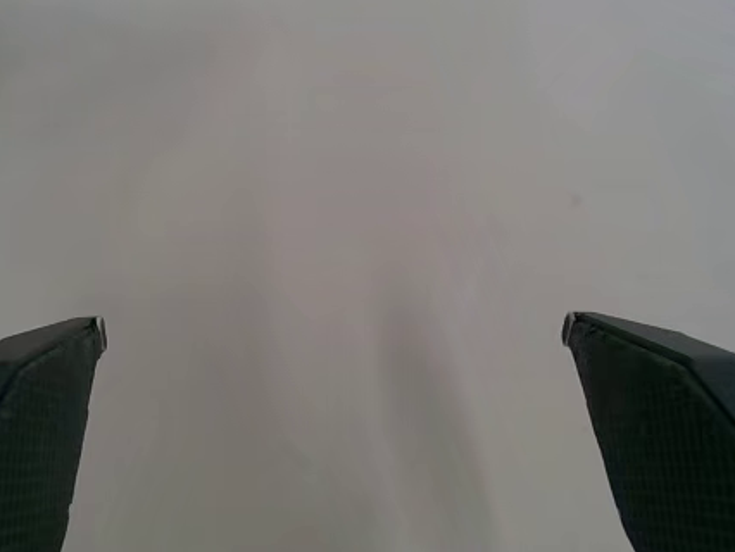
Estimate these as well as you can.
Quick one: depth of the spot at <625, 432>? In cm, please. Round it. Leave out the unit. 9
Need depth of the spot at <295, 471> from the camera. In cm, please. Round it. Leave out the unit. 15
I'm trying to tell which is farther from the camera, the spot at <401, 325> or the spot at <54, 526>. spot at <401, 325>
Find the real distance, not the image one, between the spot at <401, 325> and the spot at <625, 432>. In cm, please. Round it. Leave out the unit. 11
